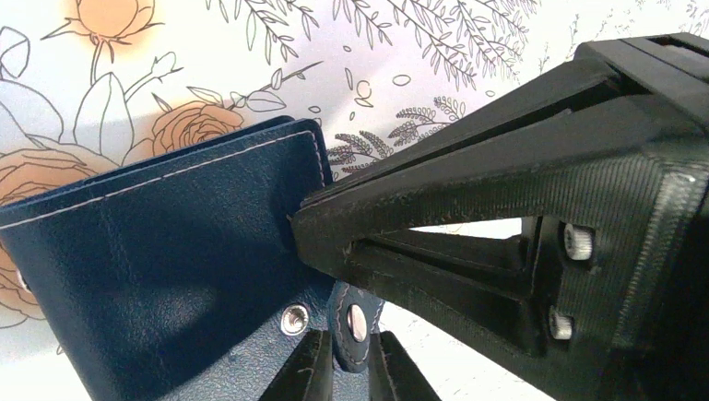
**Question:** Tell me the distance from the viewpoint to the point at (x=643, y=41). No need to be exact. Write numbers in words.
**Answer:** four inches

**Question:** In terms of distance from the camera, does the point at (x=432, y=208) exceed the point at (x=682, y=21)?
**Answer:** no

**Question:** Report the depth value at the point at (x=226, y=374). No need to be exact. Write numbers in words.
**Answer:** four inches

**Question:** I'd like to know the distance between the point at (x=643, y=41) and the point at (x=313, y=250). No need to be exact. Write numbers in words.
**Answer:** four inches

